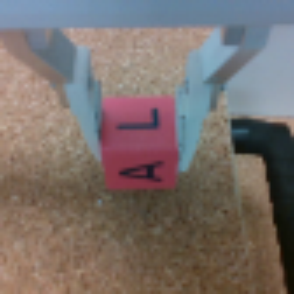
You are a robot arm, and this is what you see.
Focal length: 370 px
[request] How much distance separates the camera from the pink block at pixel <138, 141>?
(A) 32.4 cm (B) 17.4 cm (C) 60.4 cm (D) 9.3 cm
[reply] (B)
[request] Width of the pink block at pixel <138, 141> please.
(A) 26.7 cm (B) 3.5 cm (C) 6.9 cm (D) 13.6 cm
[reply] (B)
